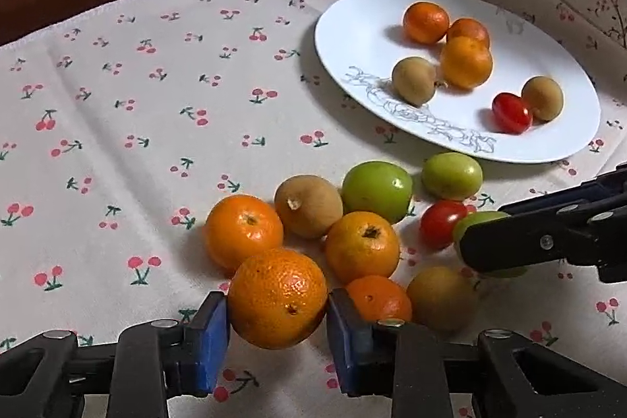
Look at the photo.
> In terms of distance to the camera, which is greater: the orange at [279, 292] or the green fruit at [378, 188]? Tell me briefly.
The farther one is the green fruit.
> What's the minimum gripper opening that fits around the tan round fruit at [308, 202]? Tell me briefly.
1.1 inches wide.
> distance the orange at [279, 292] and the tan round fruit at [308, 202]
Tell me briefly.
2.8 inches or so.
